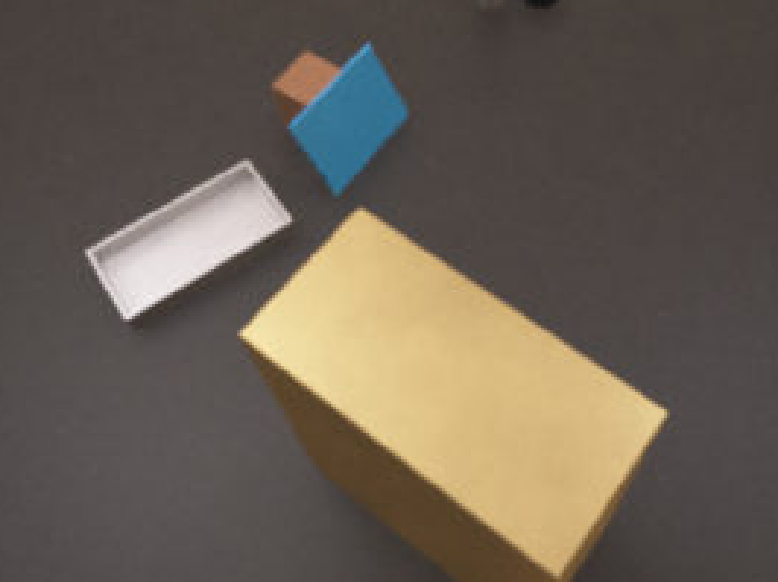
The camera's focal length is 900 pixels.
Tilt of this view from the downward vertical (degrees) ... 27 deg
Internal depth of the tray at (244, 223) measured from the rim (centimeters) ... 2 centimeters
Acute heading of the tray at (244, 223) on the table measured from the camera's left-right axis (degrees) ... 34 deg
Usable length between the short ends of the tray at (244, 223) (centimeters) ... 14 centimeters
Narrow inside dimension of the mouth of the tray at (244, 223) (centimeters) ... 7 centimeters
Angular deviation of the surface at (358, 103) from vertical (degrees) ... 27 deg
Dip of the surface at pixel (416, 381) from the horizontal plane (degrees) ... 0 deg
